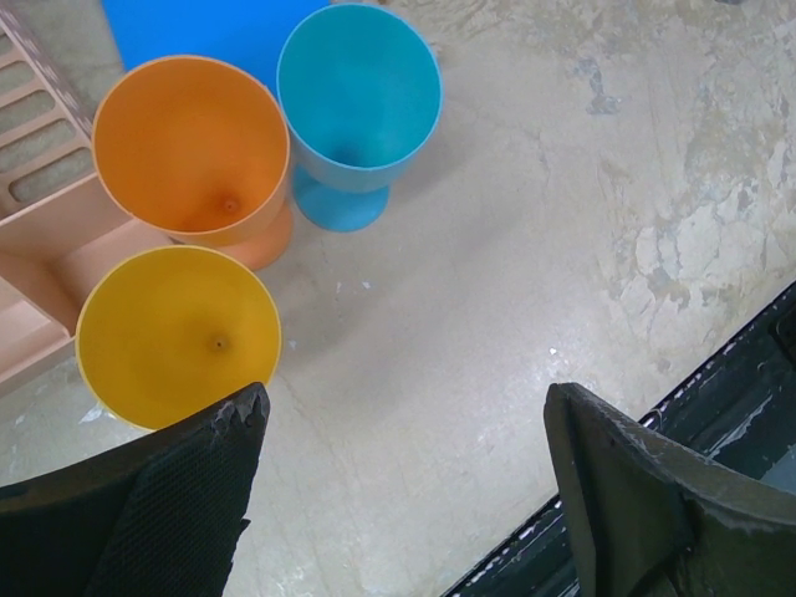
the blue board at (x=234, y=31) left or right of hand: left
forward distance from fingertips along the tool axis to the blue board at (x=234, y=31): 34.0 cm
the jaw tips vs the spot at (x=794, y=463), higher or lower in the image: higher
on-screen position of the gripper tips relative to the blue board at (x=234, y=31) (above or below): below
